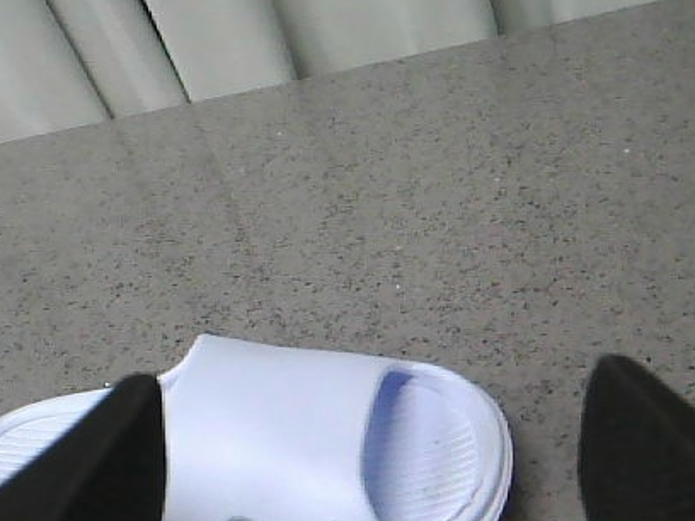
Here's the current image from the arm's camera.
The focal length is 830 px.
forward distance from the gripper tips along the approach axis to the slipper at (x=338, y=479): 13.3 centimeters.
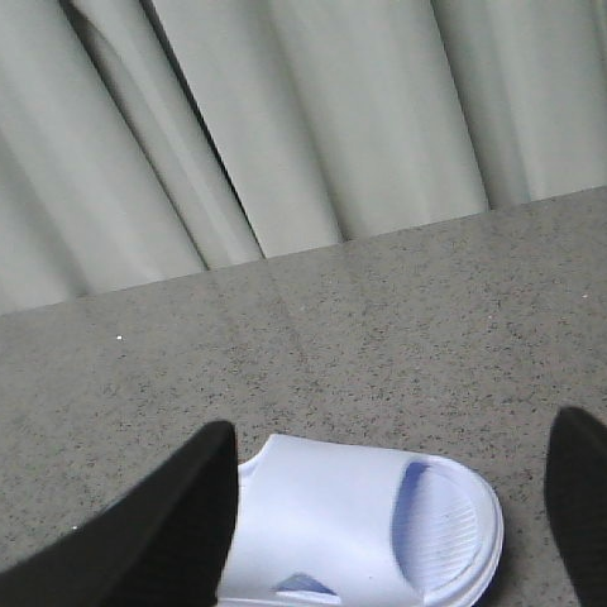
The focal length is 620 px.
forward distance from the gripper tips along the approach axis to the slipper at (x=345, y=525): 13.7 centimeters.
